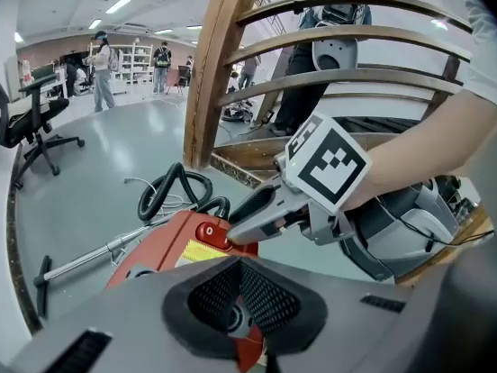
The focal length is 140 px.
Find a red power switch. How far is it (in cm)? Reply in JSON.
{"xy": [208, 231], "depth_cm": 19.0}
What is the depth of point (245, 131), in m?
1.93
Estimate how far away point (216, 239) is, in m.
0.19
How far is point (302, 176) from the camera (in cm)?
11.2
